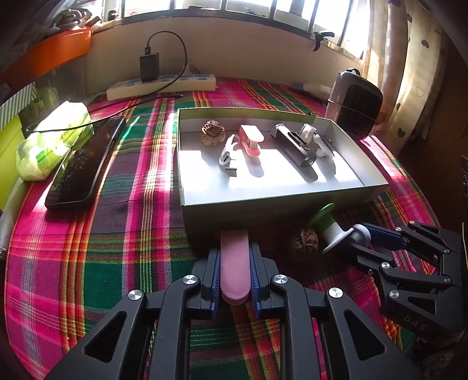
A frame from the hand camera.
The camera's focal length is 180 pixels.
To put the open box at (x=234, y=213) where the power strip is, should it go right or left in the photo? left
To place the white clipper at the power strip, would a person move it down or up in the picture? up
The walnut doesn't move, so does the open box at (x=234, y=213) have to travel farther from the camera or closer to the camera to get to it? farther
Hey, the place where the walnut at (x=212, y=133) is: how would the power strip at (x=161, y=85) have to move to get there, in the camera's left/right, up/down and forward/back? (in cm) right: 13.2 centimeters, down: 17.3 centimeters, back: 12.3 centimeters
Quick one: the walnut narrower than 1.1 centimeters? nope
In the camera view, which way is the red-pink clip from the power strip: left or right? right
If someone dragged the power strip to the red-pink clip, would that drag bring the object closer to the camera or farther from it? closer
